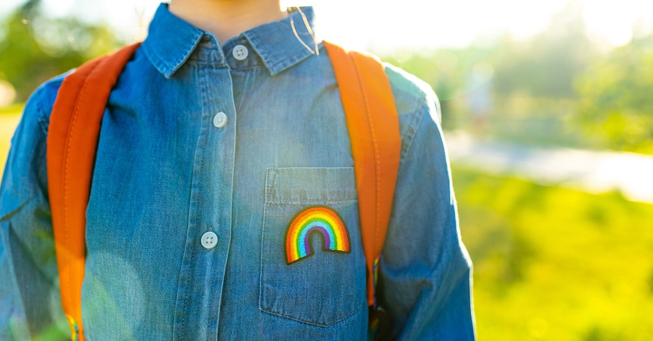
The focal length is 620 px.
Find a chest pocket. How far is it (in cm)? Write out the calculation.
Location: (310, 245)
Opposite edges: (309, 168), (314, 324)
Span in pixels = sqrt((314 - 309)**2 + (324 - 168)**2) = 156 px
Real span ~ 11.6 cm
Distance from the camera = focal length * real span / span in pixels = 620 * 11.6 / 156 = 46.1 cm
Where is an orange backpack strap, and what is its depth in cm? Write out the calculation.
Location: (369, 145)
Opposite edges: (361, 53), (375, 306)
Span in pixels = sqrt((375 - 361)**2 + (306 - 53)**2) = 253 px
Real span ~ 19.4 cm
Distance from the camera = focal length * real span / span in pixels = 620 * 19.4 / 253 = 47.5 cm
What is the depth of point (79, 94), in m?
0.462
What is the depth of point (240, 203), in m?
0.451
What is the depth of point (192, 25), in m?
0.483
